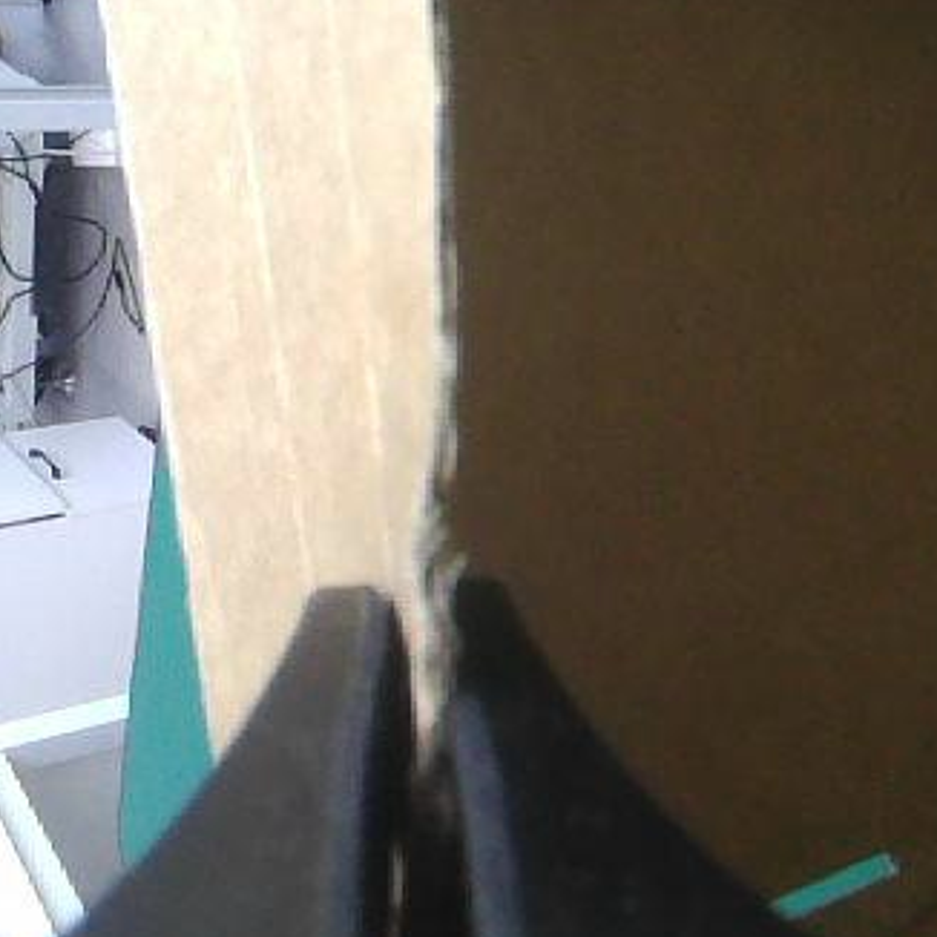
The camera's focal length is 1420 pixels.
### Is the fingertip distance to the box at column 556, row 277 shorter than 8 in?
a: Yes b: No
a

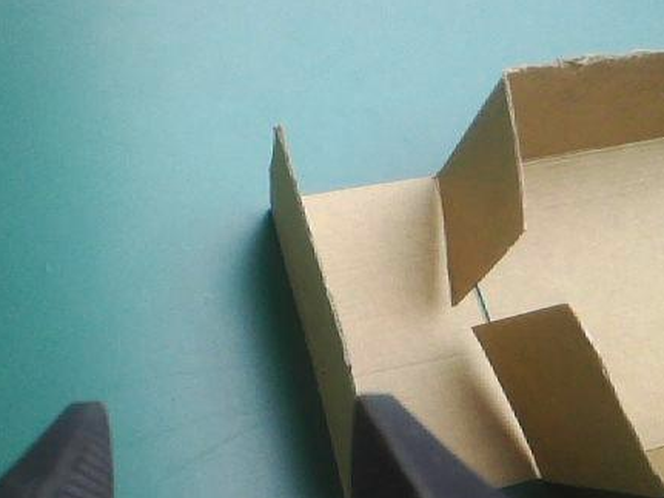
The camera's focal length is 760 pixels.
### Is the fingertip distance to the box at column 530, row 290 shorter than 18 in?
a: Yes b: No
a

